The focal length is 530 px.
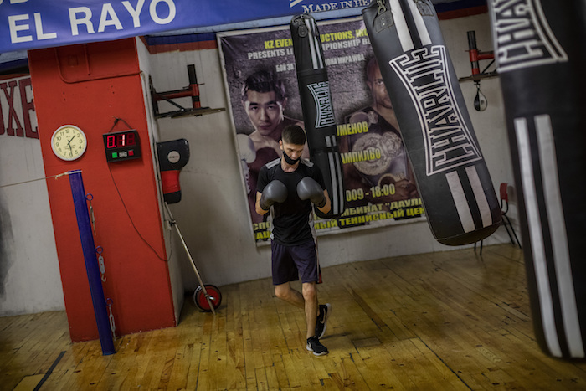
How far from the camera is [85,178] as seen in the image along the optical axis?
14.9ft

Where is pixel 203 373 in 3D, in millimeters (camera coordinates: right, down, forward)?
(-584, 1169, 3467)

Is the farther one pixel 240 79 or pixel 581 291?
pixel 240 79

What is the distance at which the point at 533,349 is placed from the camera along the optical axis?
3.23 metres

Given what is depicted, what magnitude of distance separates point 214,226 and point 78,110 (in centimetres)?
213

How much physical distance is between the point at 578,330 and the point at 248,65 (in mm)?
4871

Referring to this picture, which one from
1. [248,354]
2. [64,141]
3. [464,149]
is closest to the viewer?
[464,149]

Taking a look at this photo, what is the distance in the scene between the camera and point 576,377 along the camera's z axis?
2.80 m

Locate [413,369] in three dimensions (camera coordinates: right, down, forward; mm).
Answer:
(719, 1035, 3143)

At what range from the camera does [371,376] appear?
311cm

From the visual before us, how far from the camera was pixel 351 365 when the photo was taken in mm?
3324

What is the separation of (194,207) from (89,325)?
74.2 inches

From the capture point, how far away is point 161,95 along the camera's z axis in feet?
16.6

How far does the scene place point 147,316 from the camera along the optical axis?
4.62m

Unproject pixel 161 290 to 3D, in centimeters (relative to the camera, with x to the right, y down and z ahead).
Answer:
(-115, 83, 462)

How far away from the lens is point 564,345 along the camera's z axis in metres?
1.68

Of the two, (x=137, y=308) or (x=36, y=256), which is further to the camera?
(x=36, y=256)

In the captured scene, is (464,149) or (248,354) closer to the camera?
(464,149)

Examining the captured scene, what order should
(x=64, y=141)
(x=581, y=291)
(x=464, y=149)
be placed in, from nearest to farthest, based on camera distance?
1. (x=581, y=291)
2. (x=464, y=149)
3. (x=64, y=141)

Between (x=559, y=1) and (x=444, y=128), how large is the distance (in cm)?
135

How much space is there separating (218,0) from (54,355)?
3.06m

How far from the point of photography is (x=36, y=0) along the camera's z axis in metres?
3.82

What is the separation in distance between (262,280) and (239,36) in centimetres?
278
